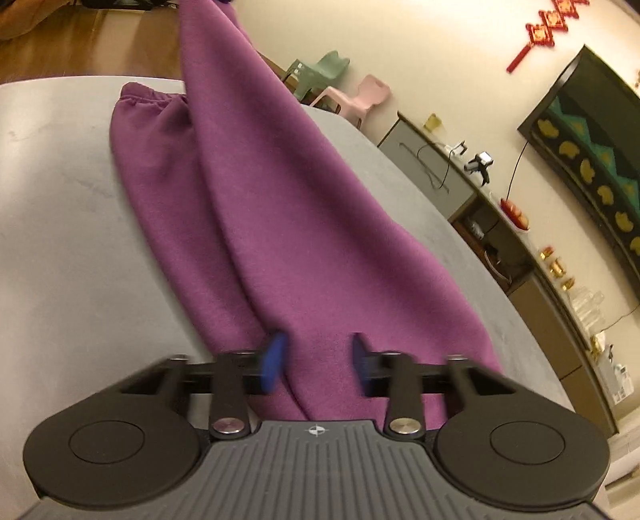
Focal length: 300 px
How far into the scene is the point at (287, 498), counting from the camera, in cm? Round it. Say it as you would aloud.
four centimetres
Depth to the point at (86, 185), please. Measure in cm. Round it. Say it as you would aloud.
twenty-one centimetres
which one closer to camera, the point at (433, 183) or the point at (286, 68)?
the point at (433, 183)
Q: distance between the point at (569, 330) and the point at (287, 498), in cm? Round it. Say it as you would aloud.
one hundred sixty-eight centimetres
